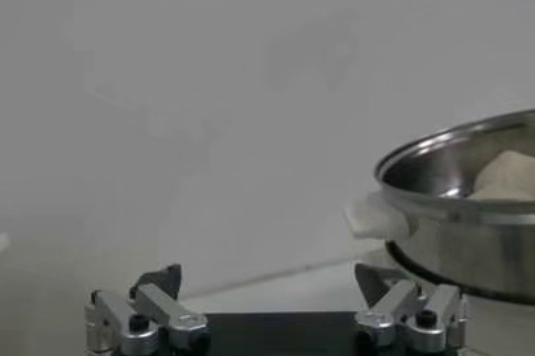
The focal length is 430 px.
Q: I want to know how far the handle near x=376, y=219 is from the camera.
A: 36.0 cm
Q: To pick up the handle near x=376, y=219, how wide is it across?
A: 4.2 cm
